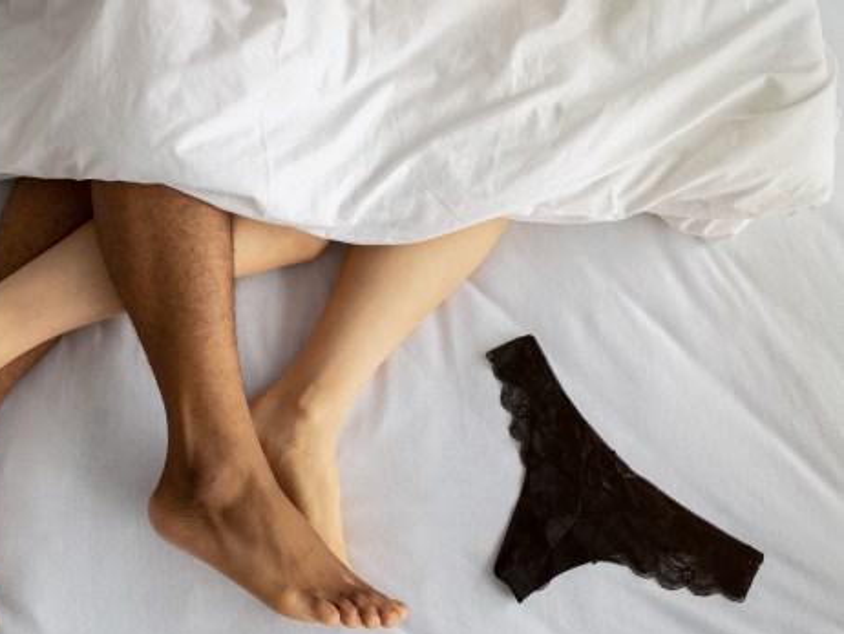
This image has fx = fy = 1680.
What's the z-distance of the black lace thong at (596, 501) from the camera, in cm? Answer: 153.5
